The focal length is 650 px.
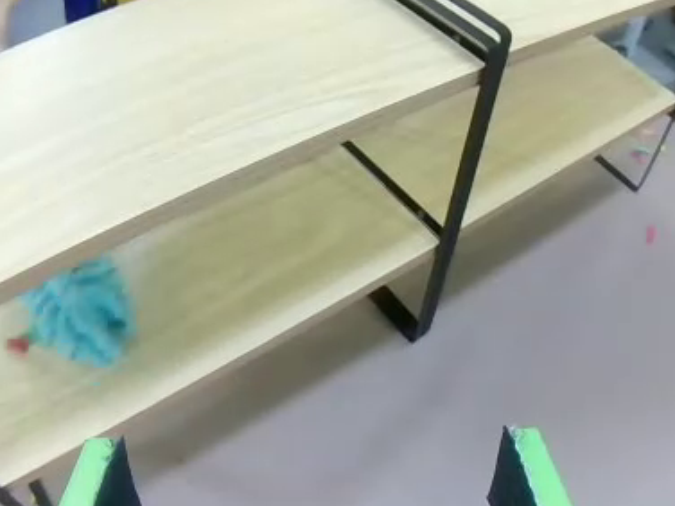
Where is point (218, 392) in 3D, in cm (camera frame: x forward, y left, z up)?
(61.7, 11.6, -13.5)

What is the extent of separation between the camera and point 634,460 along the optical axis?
1.946ft

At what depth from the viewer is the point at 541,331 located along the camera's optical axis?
683mm

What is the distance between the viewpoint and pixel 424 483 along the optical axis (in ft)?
1.877

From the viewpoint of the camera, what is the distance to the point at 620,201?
0.814 m

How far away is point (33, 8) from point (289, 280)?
266.8cm

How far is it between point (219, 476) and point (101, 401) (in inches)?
6.79

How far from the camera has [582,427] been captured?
2.013ft

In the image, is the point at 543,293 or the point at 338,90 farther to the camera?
the point at 543,293

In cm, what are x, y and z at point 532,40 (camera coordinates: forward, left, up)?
(42.6, -13.7, 14.9)

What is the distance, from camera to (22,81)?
374mm

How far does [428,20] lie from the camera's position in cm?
43.0

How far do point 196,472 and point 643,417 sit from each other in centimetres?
45.9

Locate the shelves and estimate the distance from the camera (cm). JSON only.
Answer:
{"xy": [178, 88], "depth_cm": 37.2}

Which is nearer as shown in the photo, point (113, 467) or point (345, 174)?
point (113, 467)

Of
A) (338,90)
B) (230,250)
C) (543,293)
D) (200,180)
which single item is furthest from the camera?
(543,293)

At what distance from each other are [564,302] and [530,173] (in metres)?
0.185

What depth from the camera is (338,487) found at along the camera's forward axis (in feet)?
1.858
